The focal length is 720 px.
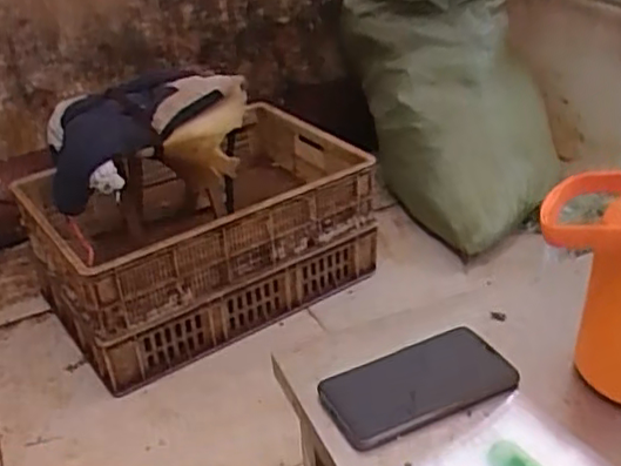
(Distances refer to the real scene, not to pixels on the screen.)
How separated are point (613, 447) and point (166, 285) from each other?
855 millimetres

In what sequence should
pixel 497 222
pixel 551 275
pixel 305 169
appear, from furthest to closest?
pixel 305 169, pixel 497 222, pixel 551 275

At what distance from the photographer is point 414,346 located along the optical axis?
0.644 metres

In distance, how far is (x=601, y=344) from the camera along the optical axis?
0.573m

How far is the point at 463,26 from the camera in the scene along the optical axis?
176.3cm

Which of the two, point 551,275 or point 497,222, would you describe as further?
point 497,222

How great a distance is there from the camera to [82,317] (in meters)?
1.322

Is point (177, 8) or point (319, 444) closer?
point (319, 444)

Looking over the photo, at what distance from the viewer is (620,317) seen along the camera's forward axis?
546 mm

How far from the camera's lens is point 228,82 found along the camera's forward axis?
1.261 metres

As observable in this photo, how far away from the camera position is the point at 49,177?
150.7cm

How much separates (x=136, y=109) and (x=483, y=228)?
2.568 feet

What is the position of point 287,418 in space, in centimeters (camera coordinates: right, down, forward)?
(-4.1, 31.9, 124.4)

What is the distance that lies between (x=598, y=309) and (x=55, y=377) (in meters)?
1.110

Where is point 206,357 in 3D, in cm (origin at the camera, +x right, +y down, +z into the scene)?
(-19.9, 23.6, 136.6)

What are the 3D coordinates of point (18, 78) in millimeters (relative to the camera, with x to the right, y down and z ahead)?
(-733, -389, 1777)

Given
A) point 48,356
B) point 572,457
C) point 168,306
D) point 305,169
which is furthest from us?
point 305,169

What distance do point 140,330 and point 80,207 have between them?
0.388 m

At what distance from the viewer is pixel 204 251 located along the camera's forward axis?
1284 millimetres

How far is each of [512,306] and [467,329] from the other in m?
0.069

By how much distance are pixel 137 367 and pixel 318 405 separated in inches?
30.28

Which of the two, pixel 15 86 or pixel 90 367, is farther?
pixel 15 86

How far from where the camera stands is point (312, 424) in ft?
1.926
